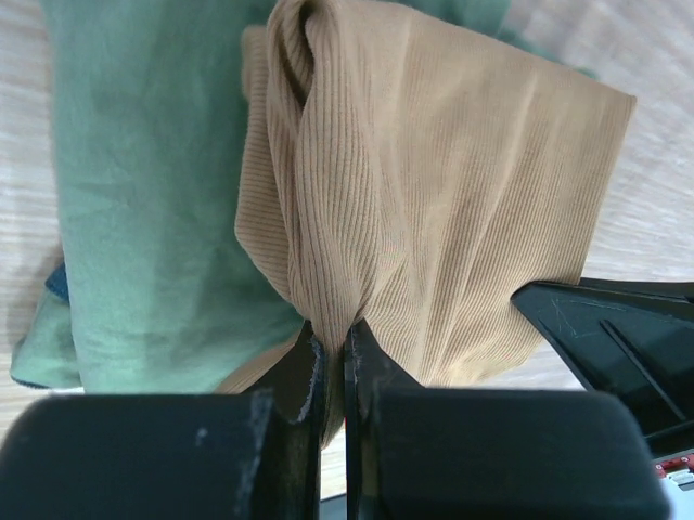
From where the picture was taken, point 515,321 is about 20.0cm away.
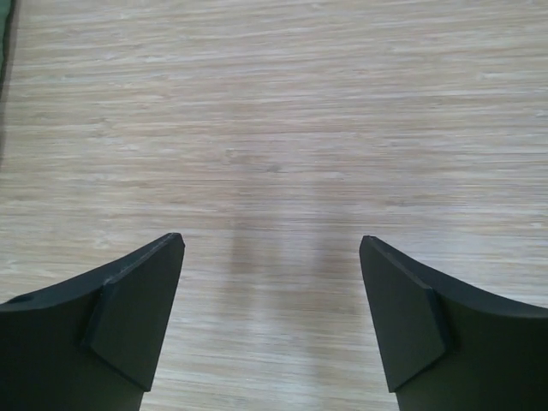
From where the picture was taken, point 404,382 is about 10.1cm away.
